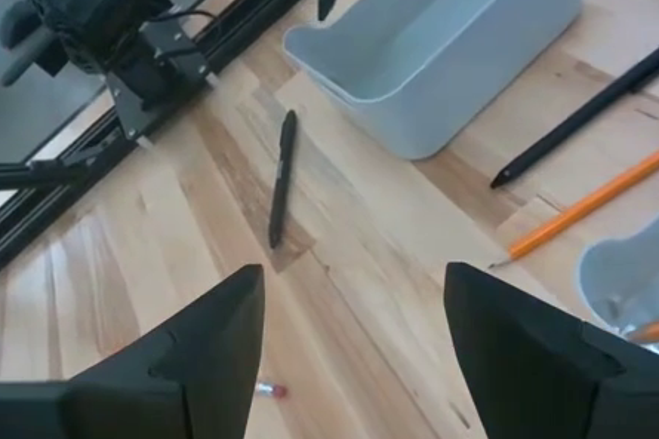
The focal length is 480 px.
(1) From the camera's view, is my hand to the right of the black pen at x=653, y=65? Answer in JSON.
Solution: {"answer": false}
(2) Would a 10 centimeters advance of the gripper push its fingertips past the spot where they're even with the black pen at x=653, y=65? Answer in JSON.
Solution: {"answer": false}
